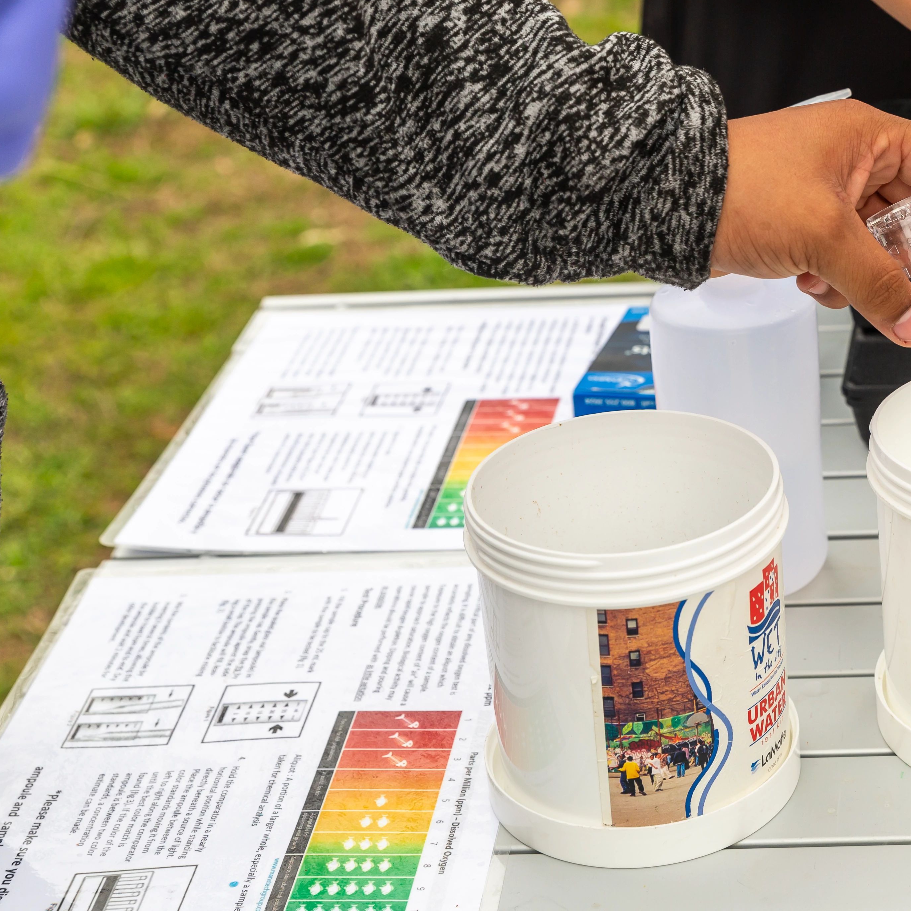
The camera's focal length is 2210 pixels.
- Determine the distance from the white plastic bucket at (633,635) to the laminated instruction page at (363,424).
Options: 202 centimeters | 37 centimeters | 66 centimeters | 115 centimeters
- 37 centimeters
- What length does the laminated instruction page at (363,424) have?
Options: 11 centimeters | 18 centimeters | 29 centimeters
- 29 centimeters
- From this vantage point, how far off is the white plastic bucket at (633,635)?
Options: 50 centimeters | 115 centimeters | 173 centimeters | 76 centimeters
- 76 centimeters
